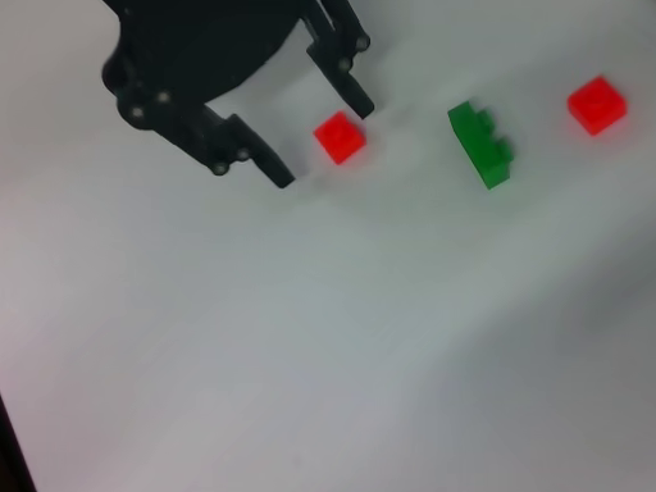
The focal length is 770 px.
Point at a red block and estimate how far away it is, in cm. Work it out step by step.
Pixel: (598, 104)
Edge pixels: (577, 120), (618, 91)
Apparent size = sqrt((618 - 577)^2 + (120 - 91)^2) = 50 px
Real size ≈ 1.8 cm
Distance from the camera = focal length * real size / apparent size = 770 * 1.8 / 50 = 27.7 cm
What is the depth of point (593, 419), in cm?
26.2
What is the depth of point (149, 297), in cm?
33.2
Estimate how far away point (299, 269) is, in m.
0.316
